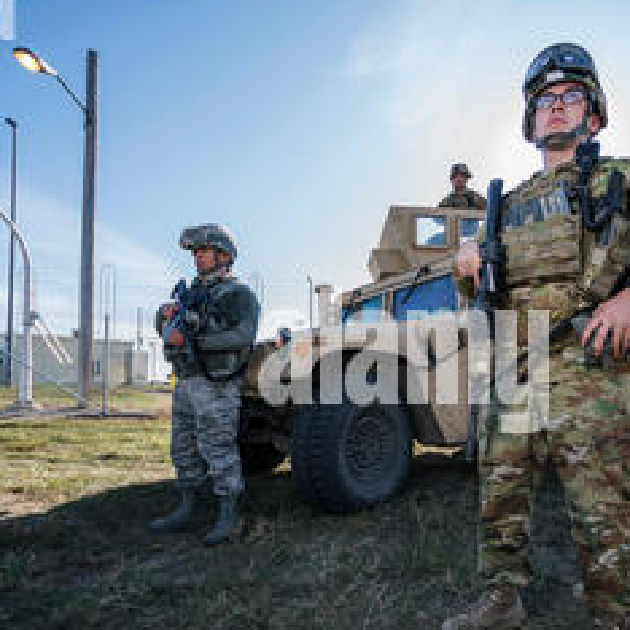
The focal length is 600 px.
how far between the soldier in camouflage uniform at 577,362 and the rifle at 488,286 -> 1.2 feet
How far back from the lens is the rifle at 488,286? -> 6.0 feet
Need depth of point 558,246 from the camera. -> 5.7 feet
